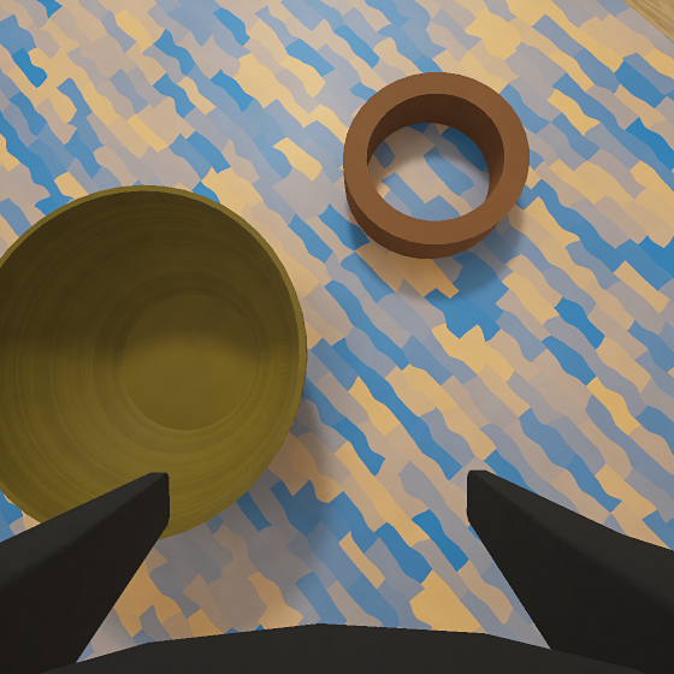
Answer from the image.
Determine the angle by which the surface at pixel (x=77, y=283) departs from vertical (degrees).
33
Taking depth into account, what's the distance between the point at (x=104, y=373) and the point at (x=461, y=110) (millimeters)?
260
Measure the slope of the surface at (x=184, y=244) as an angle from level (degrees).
51
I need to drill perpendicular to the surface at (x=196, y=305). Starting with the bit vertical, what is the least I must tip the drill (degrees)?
0
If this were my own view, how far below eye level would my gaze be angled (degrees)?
83
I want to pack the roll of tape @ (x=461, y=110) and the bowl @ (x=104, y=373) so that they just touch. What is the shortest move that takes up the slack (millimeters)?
60
